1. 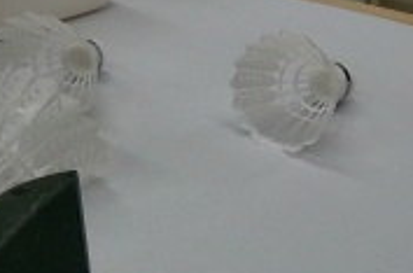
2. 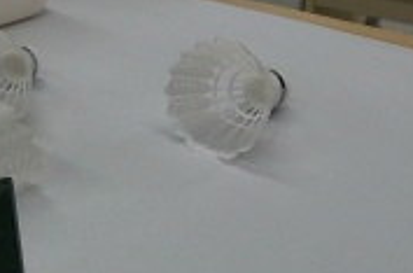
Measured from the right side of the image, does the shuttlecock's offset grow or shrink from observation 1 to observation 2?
Grow
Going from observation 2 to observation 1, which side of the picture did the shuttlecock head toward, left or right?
Right
